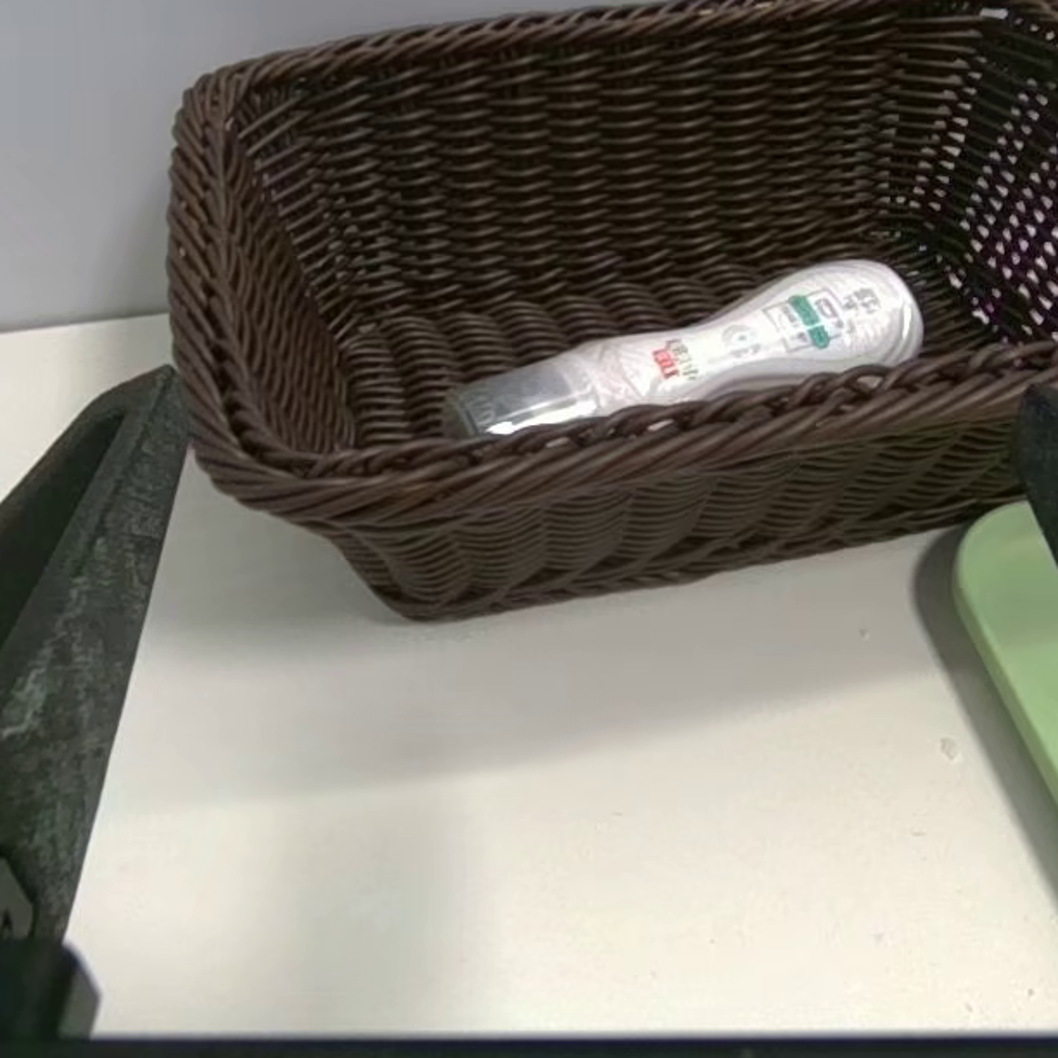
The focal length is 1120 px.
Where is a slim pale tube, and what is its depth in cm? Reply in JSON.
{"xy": [694, 360], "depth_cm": 33.1}
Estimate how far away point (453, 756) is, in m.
0.30
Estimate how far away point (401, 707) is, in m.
0.31
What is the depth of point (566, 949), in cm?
26.4
